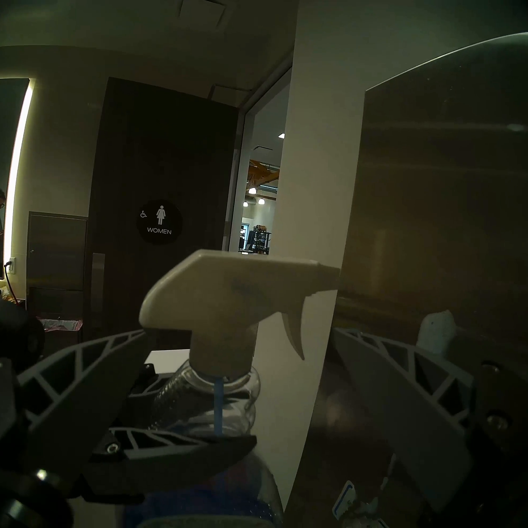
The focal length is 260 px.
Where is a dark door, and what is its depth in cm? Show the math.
Pixel: (159, 165)
Edge pixels: (89, 207), (223, 225)
Size in the image = sqrt((223 - 89)^2 + (225 - 207)^2) = 135 px
Actual size ≈ 89.0 cm
Depth = focal length * actual size / size in the image = 260 * 89.0 / 135 = 171.4 cm
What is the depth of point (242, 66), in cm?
163.5
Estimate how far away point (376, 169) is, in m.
0.238
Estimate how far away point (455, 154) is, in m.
0.165
